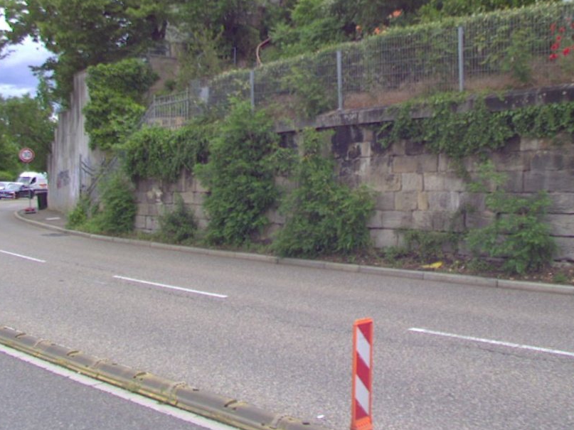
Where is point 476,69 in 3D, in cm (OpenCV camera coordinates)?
(307, -229, 1126)

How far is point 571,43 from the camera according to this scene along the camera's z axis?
989 centimetres

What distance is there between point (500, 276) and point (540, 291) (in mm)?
793

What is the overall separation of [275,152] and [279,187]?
0.69m

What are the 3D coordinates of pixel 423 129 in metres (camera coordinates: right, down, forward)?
(2.20, -1.34, 11.33)

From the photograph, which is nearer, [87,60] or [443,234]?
[443,234]

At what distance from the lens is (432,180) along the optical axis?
1133 cm

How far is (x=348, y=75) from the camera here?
1305 centimetres

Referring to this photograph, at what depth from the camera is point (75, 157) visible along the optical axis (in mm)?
28103

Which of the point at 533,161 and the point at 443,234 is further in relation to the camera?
the point at 443,234

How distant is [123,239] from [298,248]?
758 cm

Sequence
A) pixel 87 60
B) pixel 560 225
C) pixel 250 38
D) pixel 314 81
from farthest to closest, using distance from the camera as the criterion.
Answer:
pixel 87 60 → pixel 250 38 → pixel 314 81 → pixel 560 225

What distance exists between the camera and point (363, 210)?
1202cm

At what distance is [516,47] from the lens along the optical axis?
9993 millimetres

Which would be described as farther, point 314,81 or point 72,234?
point 72,234

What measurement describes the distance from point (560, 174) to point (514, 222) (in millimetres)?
928

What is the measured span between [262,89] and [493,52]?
17.5 ft

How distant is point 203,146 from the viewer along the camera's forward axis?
15.5m

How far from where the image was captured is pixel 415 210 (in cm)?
1154

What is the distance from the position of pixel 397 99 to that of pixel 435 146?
1.29 m

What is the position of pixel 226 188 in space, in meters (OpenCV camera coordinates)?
(-1.26, -0.55, 14.94)

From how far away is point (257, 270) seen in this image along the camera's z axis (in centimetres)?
1291

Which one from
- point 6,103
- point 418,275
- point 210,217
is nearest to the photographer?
point 418,275
